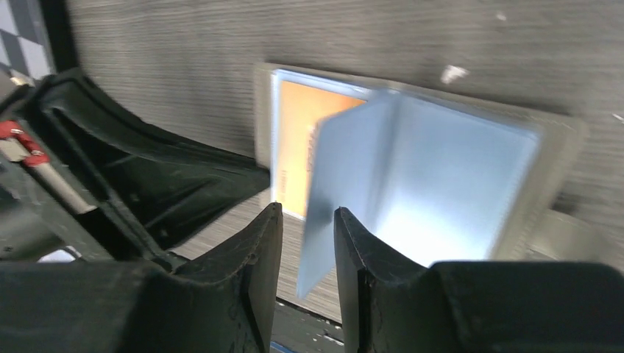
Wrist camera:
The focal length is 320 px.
- fingertip distance (the orange card located at (308, 103)): 0.06 meters
